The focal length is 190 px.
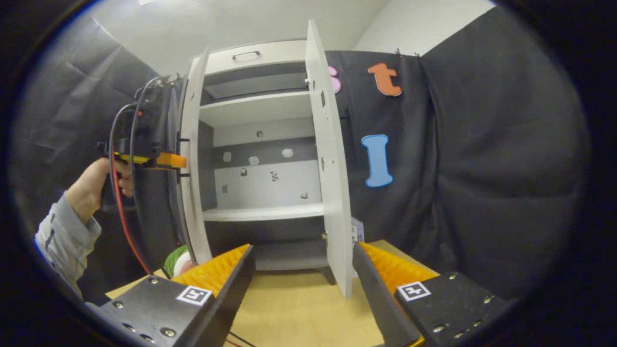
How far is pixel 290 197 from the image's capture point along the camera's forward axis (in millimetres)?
895

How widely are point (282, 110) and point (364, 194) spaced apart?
0.635 m

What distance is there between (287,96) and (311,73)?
131 mm

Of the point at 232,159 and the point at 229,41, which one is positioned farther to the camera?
the point at 229,41

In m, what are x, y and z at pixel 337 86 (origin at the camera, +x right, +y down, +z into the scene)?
(0.172, -0.564, 0.969)

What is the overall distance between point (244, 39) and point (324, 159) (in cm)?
233.6

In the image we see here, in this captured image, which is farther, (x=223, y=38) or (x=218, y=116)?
(x=223, y=38)

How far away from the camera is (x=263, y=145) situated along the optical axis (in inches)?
35.13

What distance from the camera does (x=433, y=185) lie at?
0.946m

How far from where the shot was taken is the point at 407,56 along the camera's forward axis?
0.926 meters

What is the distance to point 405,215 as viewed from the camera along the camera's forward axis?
3.204 feet

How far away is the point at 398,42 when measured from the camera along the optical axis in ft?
3.782

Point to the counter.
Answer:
[300, 317]

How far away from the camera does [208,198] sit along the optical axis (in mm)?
759

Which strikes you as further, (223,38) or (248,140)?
(223,38)

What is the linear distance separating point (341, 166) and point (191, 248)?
559mm

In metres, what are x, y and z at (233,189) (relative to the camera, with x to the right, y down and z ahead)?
(-0.370, 0.091, 0.881)

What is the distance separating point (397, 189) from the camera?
96.2 cm
